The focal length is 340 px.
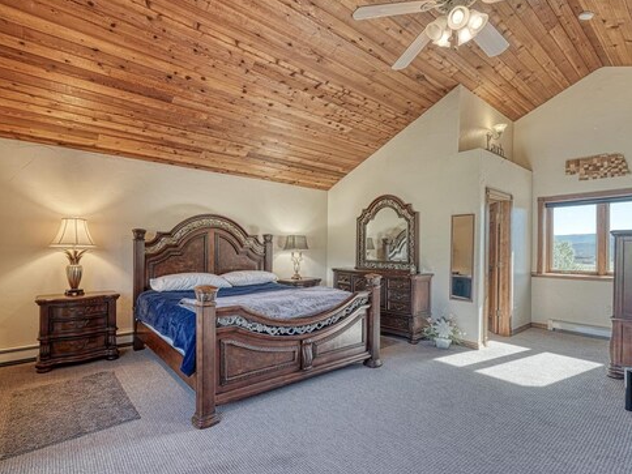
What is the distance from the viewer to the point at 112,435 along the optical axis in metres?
2.25

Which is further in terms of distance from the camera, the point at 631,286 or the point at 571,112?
the point at 571,112

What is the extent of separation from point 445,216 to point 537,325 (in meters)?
2.53

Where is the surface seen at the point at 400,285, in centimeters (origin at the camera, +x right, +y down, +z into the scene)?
(117, 68, 475)

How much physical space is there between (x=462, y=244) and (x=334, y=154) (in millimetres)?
2383

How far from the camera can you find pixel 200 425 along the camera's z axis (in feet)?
7.72

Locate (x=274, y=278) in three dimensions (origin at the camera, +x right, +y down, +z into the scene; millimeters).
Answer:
(-607, 623, 5022)

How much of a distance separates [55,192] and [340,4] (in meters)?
3.62

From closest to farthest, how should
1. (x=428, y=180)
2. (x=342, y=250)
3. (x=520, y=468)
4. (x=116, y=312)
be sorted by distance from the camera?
(x=520, y=468) → (x=116, y=312) → (x=428, y=180) → (x=342, y=250)

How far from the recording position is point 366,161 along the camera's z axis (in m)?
5.92

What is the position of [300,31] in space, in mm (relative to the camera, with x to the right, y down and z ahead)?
(-144, -1943, 3346)

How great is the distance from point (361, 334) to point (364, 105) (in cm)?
297

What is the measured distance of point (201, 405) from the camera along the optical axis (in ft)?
7.81

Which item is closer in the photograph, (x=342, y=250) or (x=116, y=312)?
(x=116, y=312)

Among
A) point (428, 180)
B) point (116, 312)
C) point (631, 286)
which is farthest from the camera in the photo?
point (428, 180)

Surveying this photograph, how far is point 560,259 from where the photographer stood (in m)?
5.46

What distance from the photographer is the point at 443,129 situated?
489cm

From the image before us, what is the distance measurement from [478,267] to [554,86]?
3136 mm

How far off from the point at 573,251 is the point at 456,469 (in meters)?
4.78

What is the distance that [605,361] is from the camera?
3.86 meters

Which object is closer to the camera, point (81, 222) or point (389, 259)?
point (81, 222)

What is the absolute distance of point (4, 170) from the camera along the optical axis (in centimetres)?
363

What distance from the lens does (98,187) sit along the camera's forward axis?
4162 millimetres
